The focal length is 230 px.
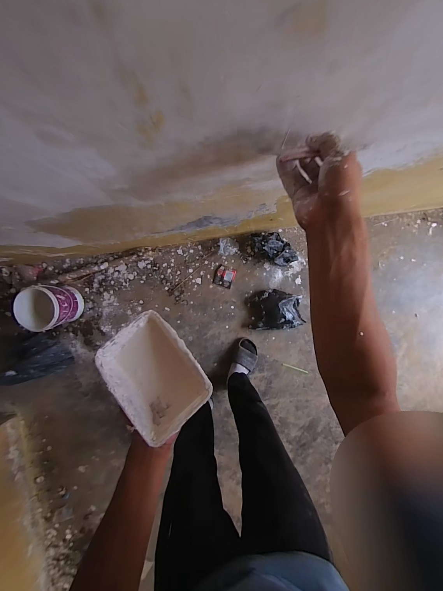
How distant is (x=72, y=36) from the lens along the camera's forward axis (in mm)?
167

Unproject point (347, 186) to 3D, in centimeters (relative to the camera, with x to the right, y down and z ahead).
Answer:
(13.3, -11.5, 24.7)

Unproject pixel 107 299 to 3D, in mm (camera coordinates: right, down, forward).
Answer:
(-536, 21, 1102)

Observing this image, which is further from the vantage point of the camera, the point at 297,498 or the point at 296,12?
the point at 297,498

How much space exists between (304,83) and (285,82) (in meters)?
0.022

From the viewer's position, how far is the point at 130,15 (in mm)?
158

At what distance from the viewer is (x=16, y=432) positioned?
1099 millimetres

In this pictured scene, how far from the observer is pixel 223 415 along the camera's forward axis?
1134 millimetres

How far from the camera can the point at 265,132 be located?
31.2 centimetres

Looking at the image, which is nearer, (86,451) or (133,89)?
(133,89)

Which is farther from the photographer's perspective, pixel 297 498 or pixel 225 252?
pixel 225 252

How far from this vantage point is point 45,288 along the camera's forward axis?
0.943m

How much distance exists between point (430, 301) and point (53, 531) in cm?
208.6

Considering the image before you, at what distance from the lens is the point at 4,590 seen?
38.07 inches

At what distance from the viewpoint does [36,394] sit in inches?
44.28

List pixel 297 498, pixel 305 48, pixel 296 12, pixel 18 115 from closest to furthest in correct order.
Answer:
pixel 296 12
pixel 305 48
pixel 18 115
pixel 297 498

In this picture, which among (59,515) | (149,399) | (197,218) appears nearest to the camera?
(149,399)

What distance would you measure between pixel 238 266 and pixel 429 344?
37.17 inches

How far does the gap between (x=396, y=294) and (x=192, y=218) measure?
38.74 inches

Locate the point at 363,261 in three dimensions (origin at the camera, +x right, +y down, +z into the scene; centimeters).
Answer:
(16.2, -3.8, 26.6)

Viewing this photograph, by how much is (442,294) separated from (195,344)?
1.127m

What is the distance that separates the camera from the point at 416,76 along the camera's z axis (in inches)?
9.71

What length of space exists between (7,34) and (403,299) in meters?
1.346
